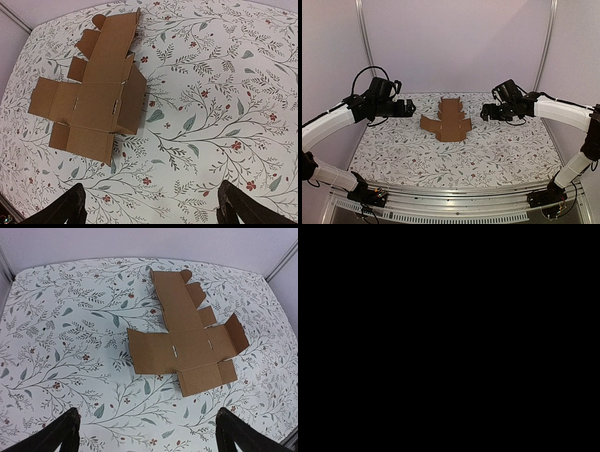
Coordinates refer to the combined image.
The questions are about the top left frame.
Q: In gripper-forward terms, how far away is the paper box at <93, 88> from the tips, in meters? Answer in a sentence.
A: Along the gripper's pointing direction, the paper box at <93, 88> lies ahead of the fingertips by 0.259 m.
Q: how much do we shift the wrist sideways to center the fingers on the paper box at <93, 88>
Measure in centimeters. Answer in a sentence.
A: The horizontal offset in the image from the tool tip to the paper box at <93, 88> is 12.3 cm left.
